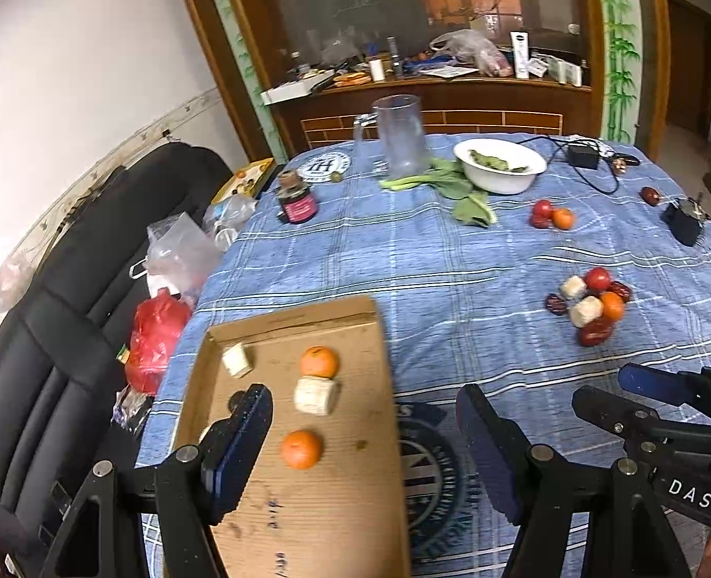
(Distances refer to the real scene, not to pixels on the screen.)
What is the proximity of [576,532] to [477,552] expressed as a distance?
85 millimetres

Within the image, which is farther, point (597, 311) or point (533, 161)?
point (533, 161)

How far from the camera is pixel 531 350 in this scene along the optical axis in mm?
275

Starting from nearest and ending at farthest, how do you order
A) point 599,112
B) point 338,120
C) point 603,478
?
1. point 603,478
2. point 599,112
3. point 338,120

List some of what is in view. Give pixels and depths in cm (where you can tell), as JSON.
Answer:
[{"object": "wooden cabinet", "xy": [444, 96], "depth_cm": 85.2}, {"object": "black sofa", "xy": [57, 328]}, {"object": "white wall", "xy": [82, 60]}]

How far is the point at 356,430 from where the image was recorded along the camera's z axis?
0.262 meters

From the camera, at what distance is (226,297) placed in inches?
16.48

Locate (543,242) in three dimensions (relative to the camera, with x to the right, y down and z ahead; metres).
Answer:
(0.249, -0.065, 0.366)

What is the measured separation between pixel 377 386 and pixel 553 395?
169 millimetres

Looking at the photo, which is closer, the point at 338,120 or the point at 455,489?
the point at 455,489

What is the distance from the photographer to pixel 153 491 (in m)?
0.060

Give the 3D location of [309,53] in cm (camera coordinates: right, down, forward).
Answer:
(-20.7, -102.6, 109.6)

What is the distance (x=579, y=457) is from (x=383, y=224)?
392 mm

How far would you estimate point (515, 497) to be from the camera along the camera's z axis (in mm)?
58

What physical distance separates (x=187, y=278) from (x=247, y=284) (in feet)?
1.408

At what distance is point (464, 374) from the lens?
0.278 meters

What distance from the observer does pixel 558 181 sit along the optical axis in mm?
453

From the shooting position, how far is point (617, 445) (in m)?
0.182
